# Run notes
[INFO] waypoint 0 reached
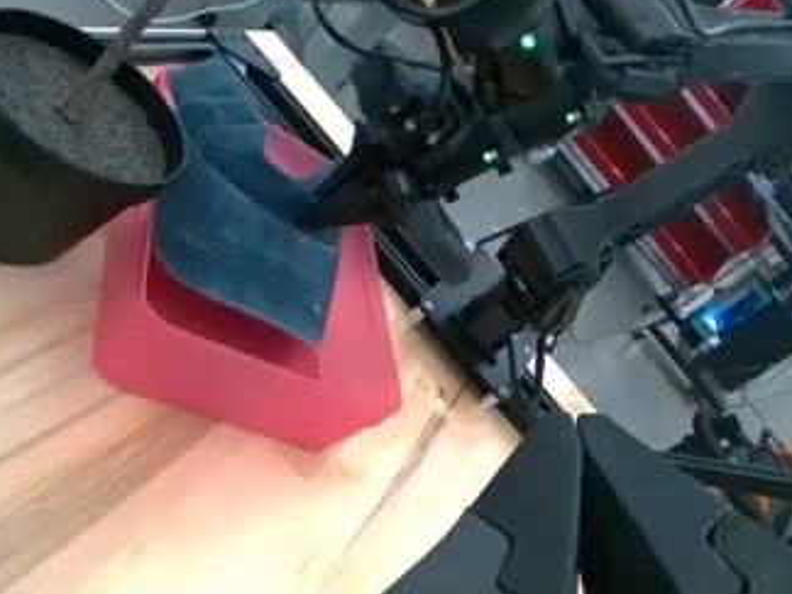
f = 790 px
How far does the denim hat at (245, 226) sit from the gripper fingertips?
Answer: 0.443m
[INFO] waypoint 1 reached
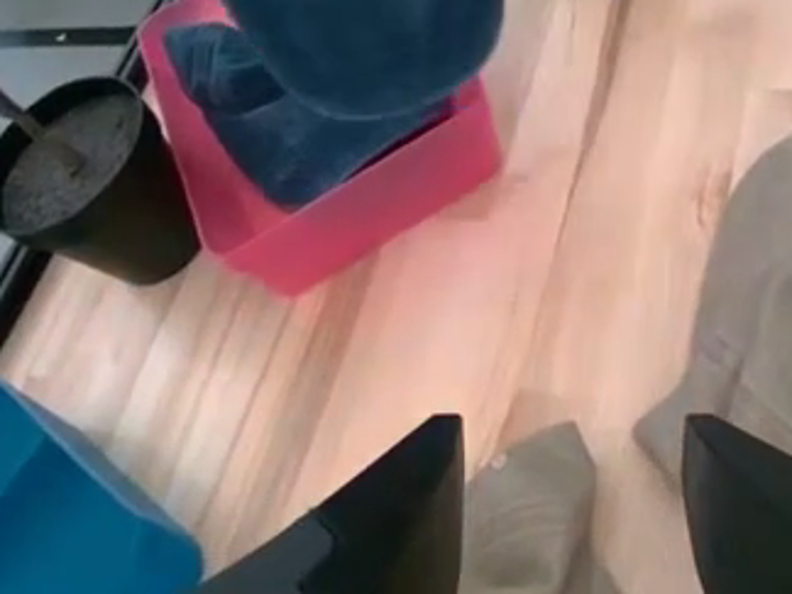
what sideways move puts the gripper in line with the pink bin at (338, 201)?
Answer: left 0.106m
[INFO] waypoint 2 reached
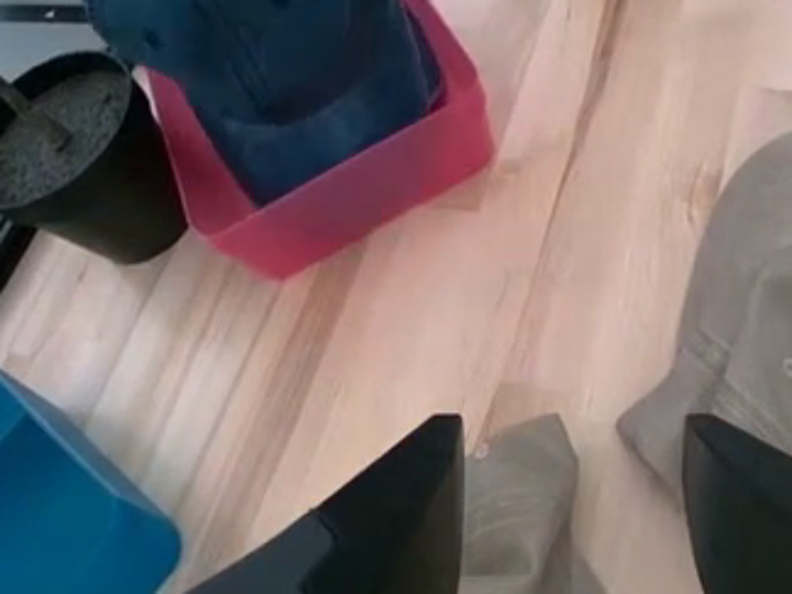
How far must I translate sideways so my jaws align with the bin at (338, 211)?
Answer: left 0.110m
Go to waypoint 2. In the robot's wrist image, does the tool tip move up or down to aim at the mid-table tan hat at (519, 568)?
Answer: down
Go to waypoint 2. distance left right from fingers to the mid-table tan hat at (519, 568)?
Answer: left 0.005m
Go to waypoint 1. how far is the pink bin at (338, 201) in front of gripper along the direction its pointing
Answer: 0.350m
